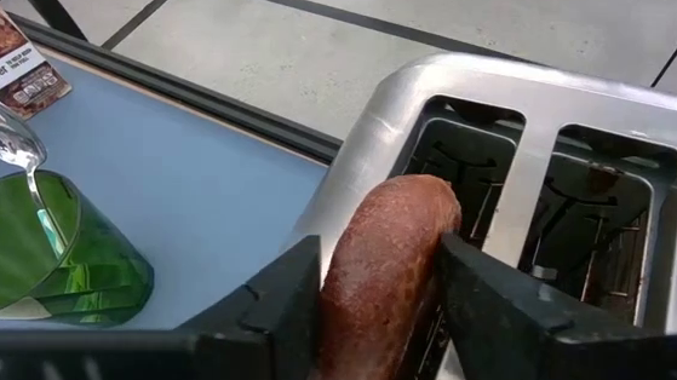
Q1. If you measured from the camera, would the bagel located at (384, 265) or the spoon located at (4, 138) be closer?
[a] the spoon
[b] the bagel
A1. b

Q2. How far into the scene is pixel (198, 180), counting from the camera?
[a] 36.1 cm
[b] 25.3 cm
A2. a

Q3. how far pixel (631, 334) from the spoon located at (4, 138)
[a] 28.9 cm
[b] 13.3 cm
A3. a

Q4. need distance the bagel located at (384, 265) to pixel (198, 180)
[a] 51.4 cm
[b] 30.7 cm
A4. b

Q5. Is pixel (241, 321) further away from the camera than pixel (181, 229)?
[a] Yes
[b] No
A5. b

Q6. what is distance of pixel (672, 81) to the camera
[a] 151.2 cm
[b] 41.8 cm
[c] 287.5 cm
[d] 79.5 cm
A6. a

